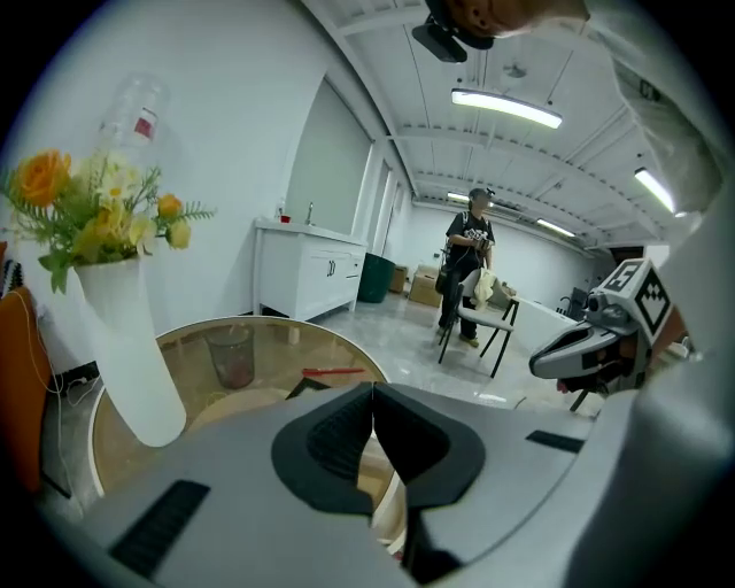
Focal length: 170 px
> Given the surface at (400, 165) and the surface at (480, 351), return the one closer to the camera.
the surface at (480, 351)
> Depth estimate for the person at (469, 234), please. [cm] A rough figure will do. Say it as you would aloud.
one hundred fifty-two centimetres
> Tell me the distance from the viewpoint to the surface at (241, 270). [cm] A rough figure will do. Say it as you would aloud.
one hundred five centimetres
